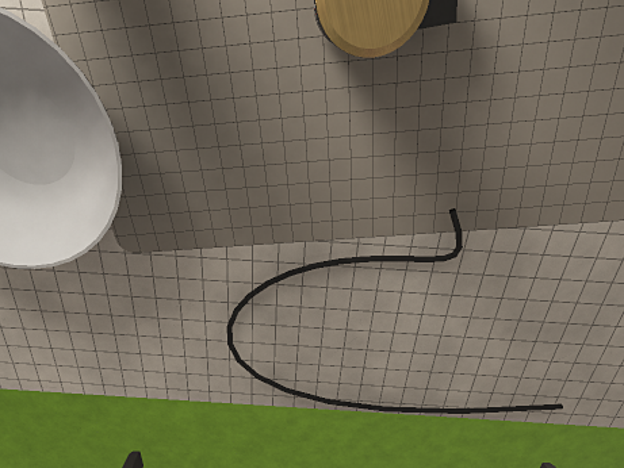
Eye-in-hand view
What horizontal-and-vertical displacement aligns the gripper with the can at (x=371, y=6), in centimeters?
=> 2.0 centimeters to the right; 9.6 centimeters up
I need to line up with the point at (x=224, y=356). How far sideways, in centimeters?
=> 9.4 centimeters to the left
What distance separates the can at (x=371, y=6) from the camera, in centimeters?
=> about 20.6 centimeters
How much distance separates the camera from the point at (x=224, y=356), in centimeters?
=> about 48.5 centimeters
